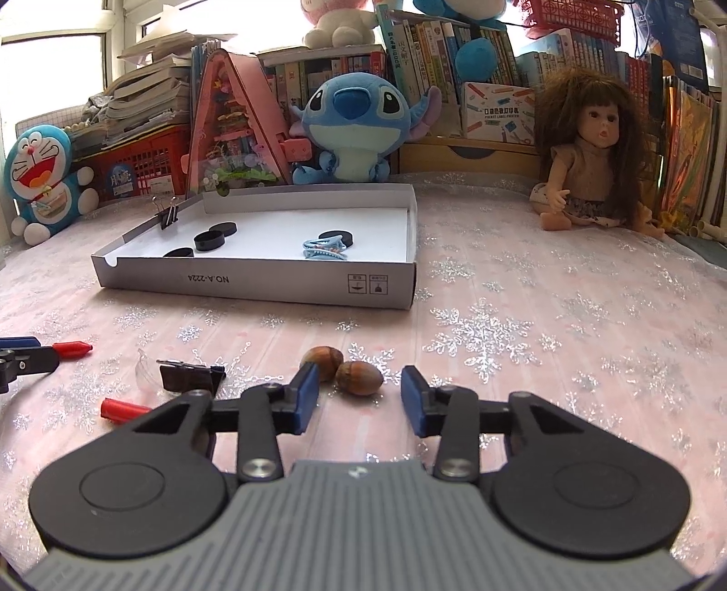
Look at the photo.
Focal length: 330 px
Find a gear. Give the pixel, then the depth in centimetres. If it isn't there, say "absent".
absent
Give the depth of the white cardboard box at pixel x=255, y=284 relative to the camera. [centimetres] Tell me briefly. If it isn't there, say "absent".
That's 23.6 centimeters.
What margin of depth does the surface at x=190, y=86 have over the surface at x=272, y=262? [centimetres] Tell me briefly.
Around 25.6 centimeters, I think.
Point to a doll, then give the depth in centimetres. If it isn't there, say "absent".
x=586, y=168, 37.0 centimeters
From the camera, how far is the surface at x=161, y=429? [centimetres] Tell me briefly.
7.0 centimeters.
